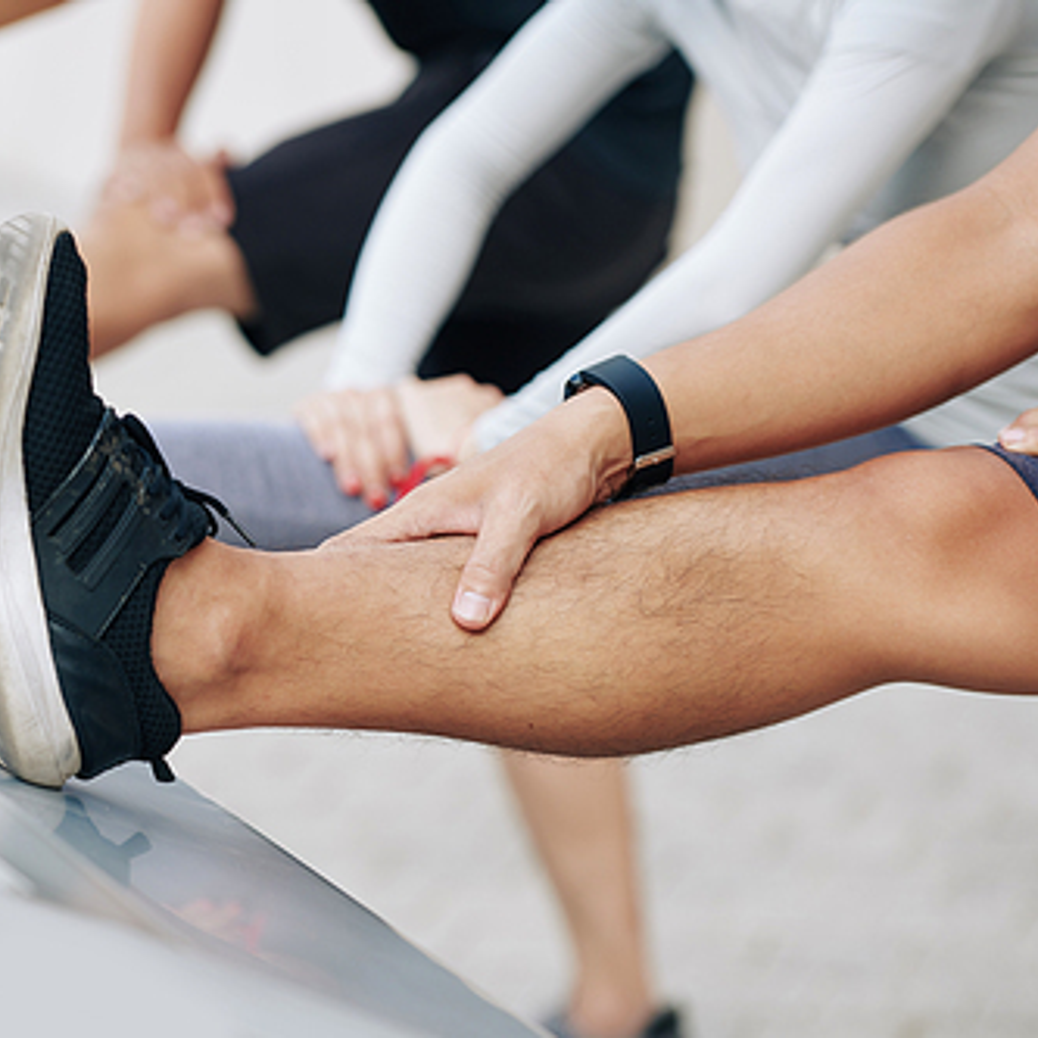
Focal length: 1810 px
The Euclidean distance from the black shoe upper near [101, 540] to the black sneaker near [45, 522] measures 0.029 m.
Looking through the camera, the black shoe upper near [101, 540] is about 0.893 m away.
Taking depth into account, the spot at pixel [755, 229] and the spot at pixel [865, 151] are 0.080 m apart.
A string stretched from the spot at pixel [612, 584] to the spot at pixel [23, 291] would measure 0.328 m.
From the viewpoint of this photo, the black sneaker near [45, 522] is 0.882 m away.
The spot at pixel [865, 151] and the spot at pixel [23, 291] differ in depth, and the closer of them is the spot at pixel [23, 291].
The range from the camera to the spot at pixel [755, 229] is 1.132 m.
